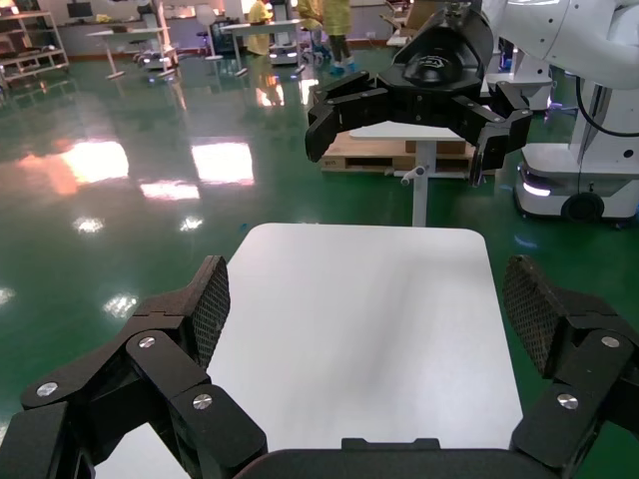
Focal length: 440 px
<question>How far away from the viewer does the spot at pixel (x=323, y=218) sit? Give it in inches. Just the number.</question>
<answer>119.5</answer>
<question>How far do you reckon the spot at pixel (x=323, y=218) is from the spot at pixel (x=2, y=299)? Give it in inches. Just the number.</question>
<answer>76.8</answer>
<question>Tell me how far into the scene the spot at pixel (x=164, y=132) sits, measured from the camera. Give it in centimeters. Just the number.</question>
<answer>451.4</answer>
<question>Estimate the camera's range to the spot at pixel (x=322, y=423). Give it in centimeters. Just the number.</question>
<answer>61.7</answer>
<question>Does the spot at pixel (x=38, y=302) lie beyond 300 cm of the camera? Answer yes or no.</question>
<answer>no</answer>
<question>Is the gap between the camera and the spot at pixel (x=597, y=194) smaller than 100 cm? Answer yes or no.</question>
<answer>no</answer>
